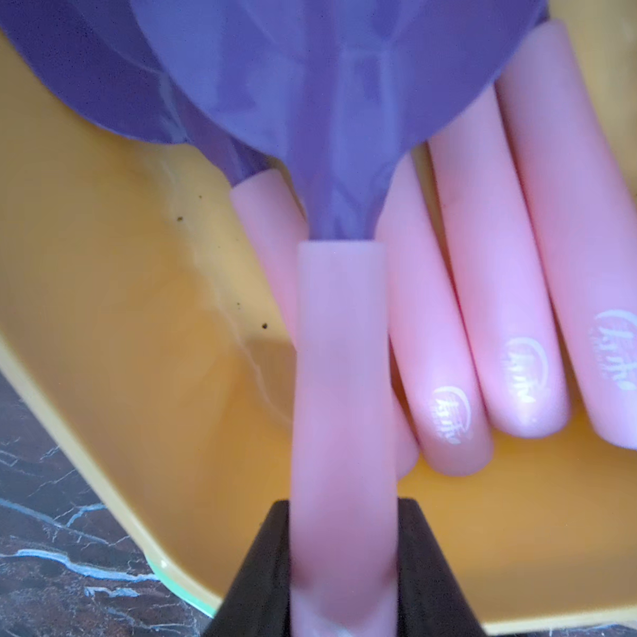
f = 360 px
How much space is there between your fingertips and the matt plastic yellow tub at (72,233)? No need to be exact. I estimate 10 cm.
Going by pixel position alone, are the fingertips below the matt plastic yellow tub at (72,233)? Yes.
